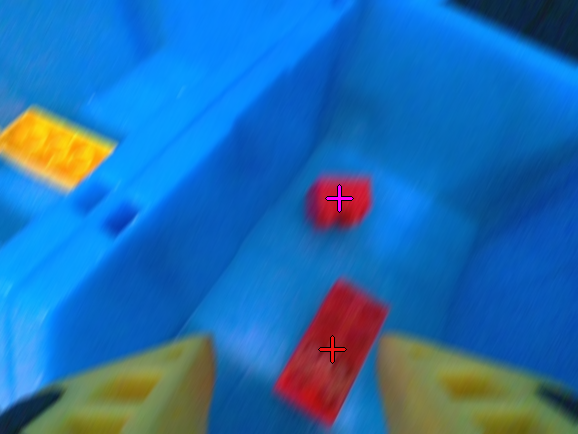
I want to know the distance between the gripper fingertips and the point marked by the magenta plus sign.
approximately 130 mm
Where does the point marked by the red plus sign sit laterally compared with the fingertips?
right by 19 mm
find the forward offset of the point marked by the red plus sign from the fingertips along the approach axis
approximately 61 mm
